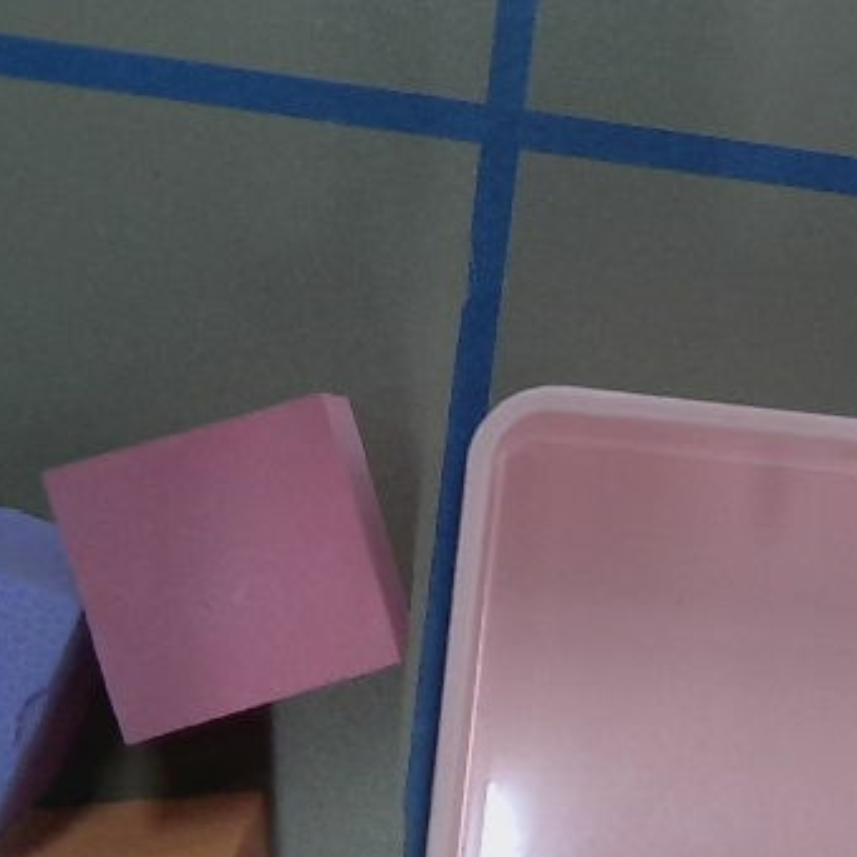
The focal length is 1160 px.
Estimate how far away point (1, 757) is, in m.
0.24
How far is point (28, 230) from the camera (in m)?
0.29
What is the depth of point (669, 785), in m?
0.31
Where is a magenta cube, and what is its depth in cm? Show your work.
Pixel: (225, 545)
Edge pixels: (194, 433), (273, 701)
Size in the image = √((273 − 194)² + (701 − 433)²) = 279 px
Real size ≈ 5.9 cm
Depth = focal length × real size / size in the image = 1160 × 5.9 / 279 = 24.5 cm
